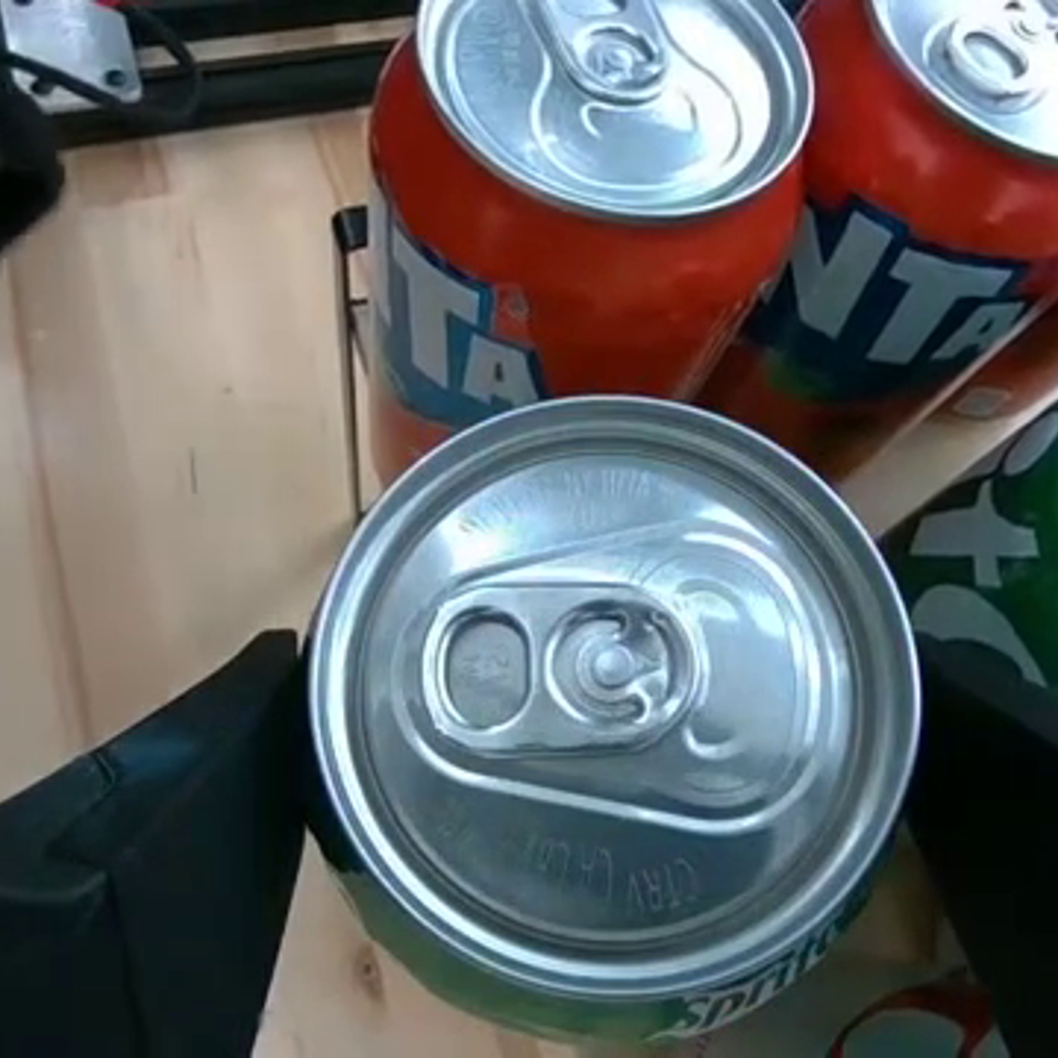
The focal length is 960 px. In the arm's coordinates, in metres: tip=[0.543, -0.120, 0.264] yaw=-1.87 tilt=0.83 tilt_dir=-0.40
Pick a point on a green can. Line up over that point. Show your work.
Green can: pixel (618, 706)
Spot straight below the gripper: (629, 683)
Offset right in the picture ≈ -0.005 m
Offset up in the picture ≈ -0.008 m
Picture right, in the arm's axes = (cos(yaw), sin(yaw)) = (cos(-1.87), sin(-1.87)) = (-0.295, -0.956)
Picture up, in the arm's axes = (-sin(yaw), cos(yaw)) = (0.956, -0.295)
Move = offset right × picture right + offset up × picture up = -0.005 × (-0.295, -0.956) + (-0.008) × (0.956, -0.295) = (-0.006, 0.007) m
Target = tip + move = (0.543, -0.120) + (-0.006, 0.007) = (0.537, -0.113) m
Distance to move = √((-0.006)² + 0.007²) = 0.009 m
Lined up before the move (within 0.02 m)? 0.009 < 0.02, so yes
